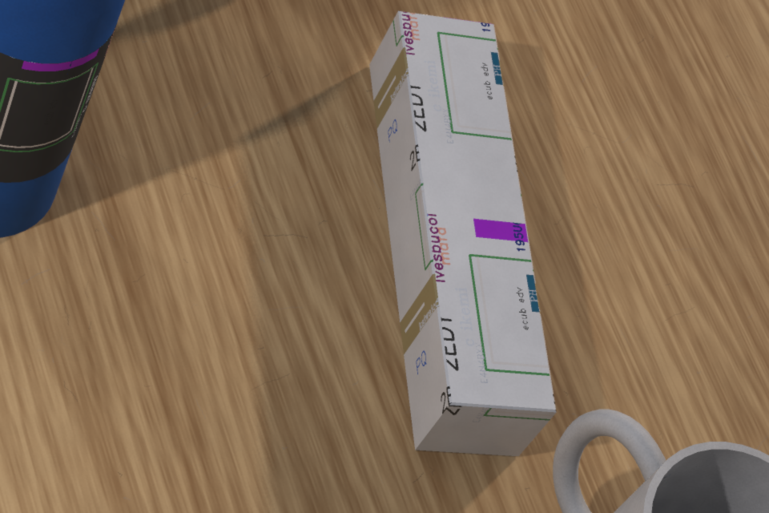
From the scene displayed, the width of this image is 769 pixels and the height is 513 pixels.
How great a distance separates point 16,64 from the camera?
68.2cm

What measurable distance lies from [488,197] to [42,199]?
0.18 metres

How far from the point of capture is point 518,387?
30.29 inches

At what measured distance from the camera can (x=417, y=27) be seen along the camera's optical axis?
2.794ft

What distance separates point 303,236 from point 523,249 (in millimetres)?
92

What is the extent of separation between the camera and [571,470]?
2.491ft

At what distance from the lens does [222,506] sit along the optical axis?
0.75 m

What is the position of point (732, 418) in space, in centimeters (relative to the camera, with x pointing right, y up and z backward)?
(14.9, -6.9, -84.9)

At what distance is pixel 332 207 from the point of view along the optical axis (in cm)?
83.7

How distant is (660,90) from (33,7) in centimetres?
37.3

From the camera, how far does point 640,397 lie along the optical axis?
2.749ft

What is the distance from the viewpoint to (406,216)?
82.0 centimetres

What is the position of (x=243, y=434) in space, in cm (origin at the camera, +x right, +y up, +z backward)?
(-5.5, -6.9, -76.5)

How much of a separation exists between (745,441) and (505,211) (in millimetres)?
146

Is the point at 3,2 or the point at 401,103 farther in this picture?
the point at 401,103

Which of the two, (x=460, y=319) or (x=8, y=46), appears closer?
(x=8, y=46)

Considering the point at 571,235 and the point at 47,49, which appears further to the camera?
the point at 571,235
